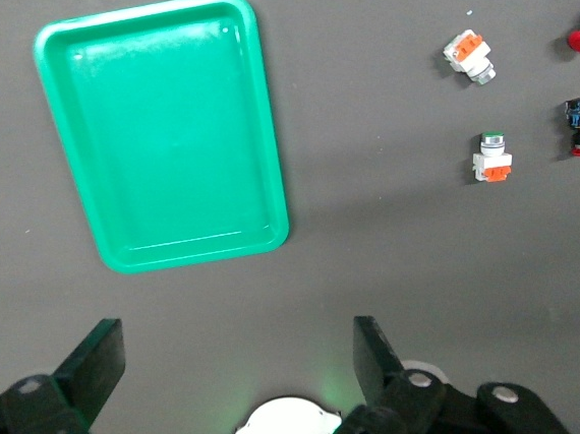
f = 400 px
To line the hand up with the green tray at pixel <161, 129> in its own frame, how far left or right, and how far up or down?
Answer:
Shift 12.7 cm left and 11.6 cm up.
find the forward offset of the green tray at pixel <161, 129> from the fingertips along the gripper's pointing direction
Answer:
36.8 cm forward.
